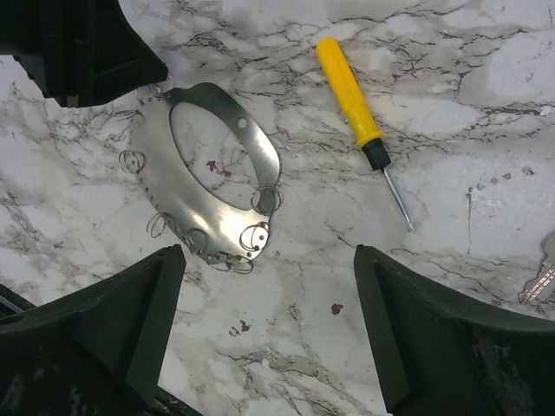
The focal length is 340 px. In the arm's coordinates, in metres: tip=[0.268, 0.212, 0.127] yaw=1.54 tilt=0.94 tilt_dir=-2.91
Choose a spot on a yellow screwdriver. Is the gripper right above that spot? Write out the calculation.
Yellow screwdriver: pixel (332, 60)
Where the gripper would land: (324, 239)
Offset right in the image ≈ 0.014 m
Offset up in the image ≈ 0.124 m
Image right, in the arm's axes = (cos(yaw), sin(yaw)) = (cos(1.54), sin(1.54)) = (0.031, 1.000)
Image up, in the arm's axes = (-sin(yaw), cos(yaw)) = (-1.000, 0.031)
Move = offset right × image right + offset up × image up = 0.014 × (0.031, 1.000) + 0.124 × (-1.000, 0.031) = (-0.124, 0.018) m
New position = tip + move = (0.268, 0.212) + (-0.124, 0.018) = (0.144, 0.230) m
Length of the move = √((-0.124)² + 0.018²) = 0.125 m
Lined up (within 0.02 m)? 0.125 ≥ 0.02, so no
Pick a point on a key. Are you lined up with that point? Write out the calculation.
Key: pixel (534, 286)
Where the gripper would land: (324, 239)
Offset right in the image ≈ 0.133 m
Offset up in the image ≈ -0.029 m
Image right, in the arm's axes = (cos(yaw), sin(yaw)) = (cos(1.54), sin(1.54)) = (0.031, 1.000)
Image up, in the arm's axes = (-sin(yaw), cos(yaw)) = (-1.000, 0.031)
Move = offset right × image right + offset up × image up = 0.133 × (0.031, 1.000) + (-0.029) × (-1.000, 0.031) = (0.033, 0.132) m
New position = tip + move = (0.268, 0.212) + (0.033, 0.132) = (0.301, 0.344) m
Length of the move = √(0.033² + 0.132²) = 0.136 m
Lined up (within 0.02 m)? 0.136 ≥ 0.02, so no
